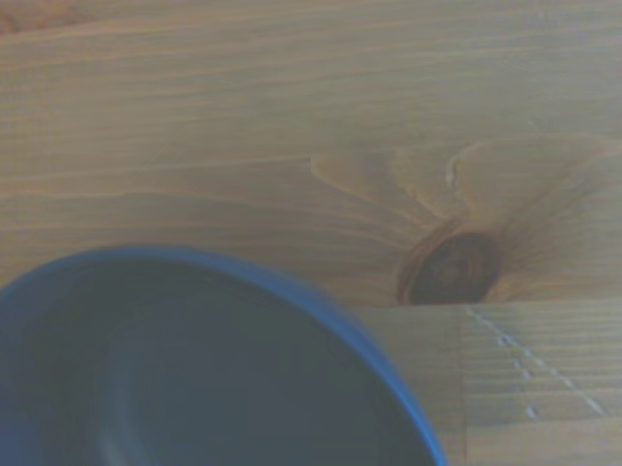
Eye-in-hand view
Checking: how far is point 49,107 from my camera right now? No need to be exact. 20 centimetres
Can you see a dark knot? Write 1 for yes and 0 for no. 1
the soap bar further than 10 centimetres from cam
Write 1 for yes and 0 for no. not visible
